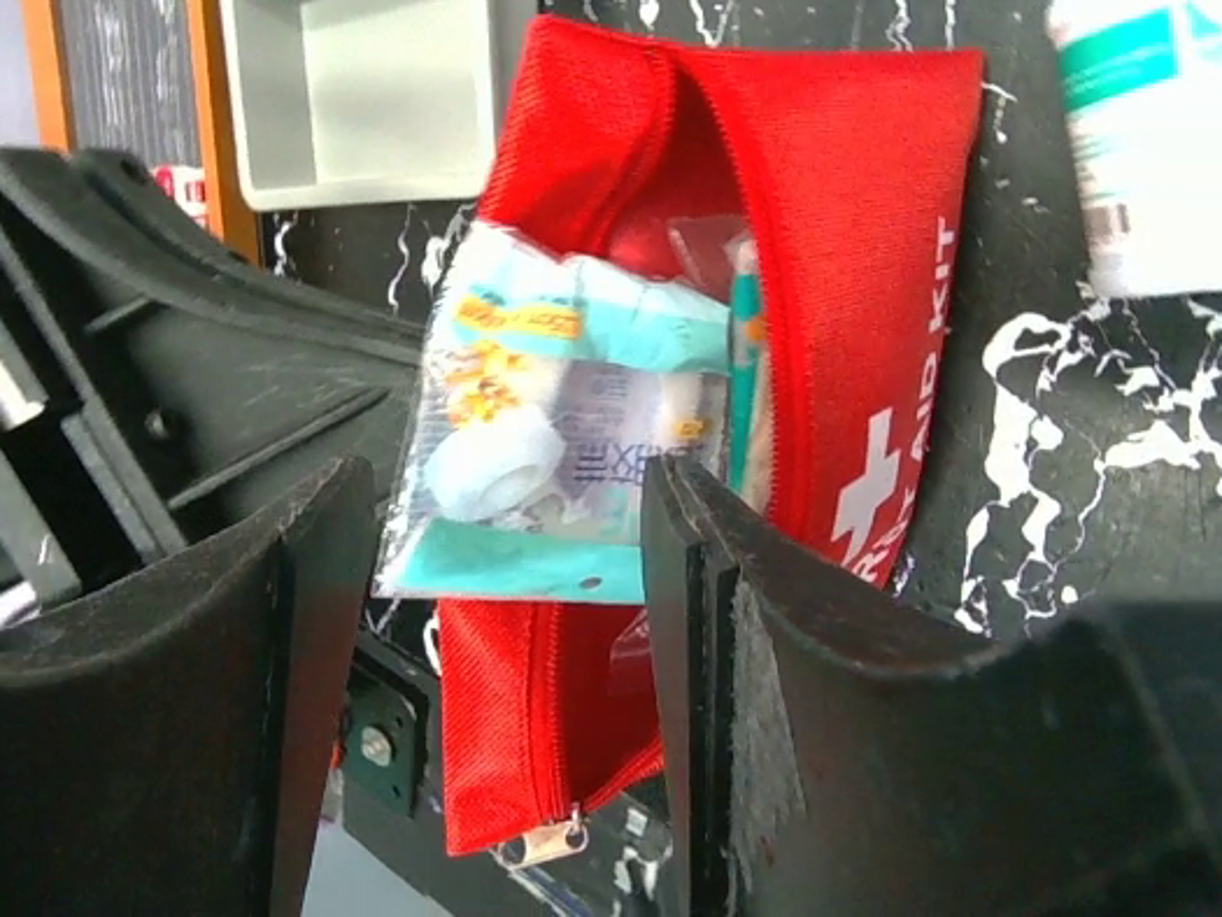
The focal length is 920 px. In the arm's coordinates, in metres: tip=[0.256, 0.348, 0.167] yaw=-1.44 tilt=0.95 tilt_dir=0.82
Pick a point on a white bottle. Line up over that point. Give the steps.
White bottle: at (1171, 22)
Going straight down, the gripper lands at: (649, 422)
Offset right in the picture ≈ 0.071 m
Offset up in the picture ≈ 0.076 m
Picture right, in the arm's axes = (cos(yaw), sin(yaw)) = (cos(-1.44), sin(-1.44)) = (0.130, -0.991)
Picture up, in the arm's axes = (-sin(yaw), cos(yaw)) = (0.991, 0.130)
Move = offset right × picture right + offset up × picture up = 0.071 × (0.130, -0.991) + 0.076 × (0.991, 0.130) = (0.085, -0.060) m
Target = tip + move = (0.256, 0.348) + (0.085, -0.060) = (0.341, 0.288) m
Distance to move = √(0.085² + (-0.060)²) = 0.104 m
Lined up before moving (within 0.02 m)? 0.104 ≥ 0.02, so no
